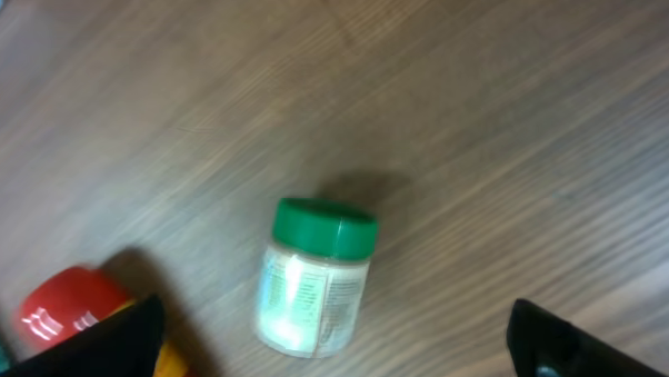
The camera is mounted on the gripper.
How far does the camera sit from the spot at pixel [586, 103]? Approximately 23.2 centimeters.
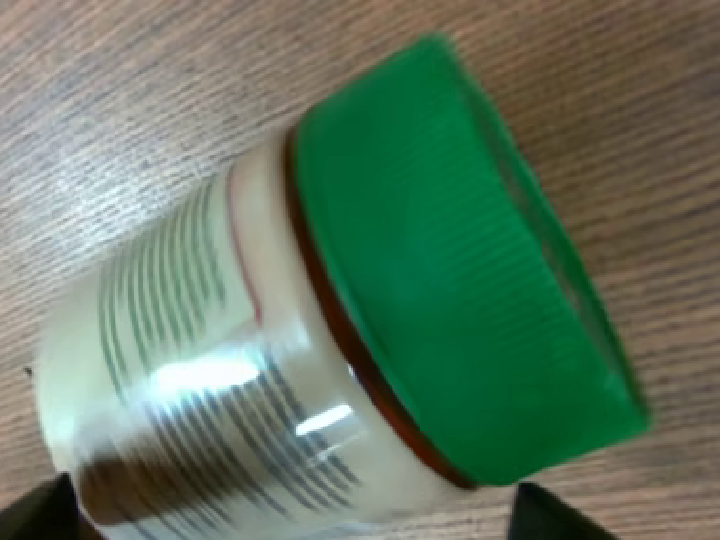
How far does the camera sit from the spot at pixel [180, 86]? Approximately 14.5 centimeters.
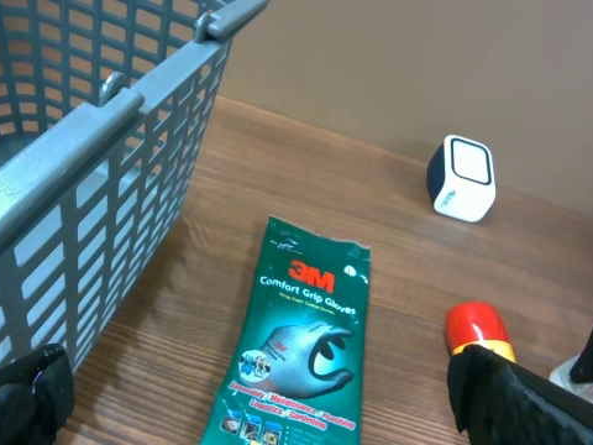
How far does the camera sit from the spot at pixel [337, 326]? Approximately 43.0 centimeters.
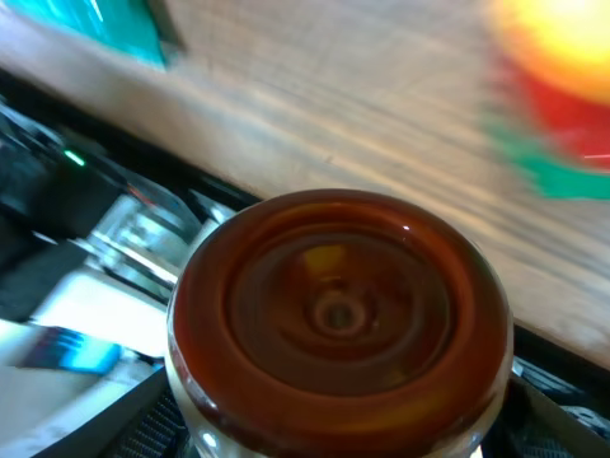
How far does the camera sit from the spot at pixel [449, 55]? Approximately 11.0 centimeters.
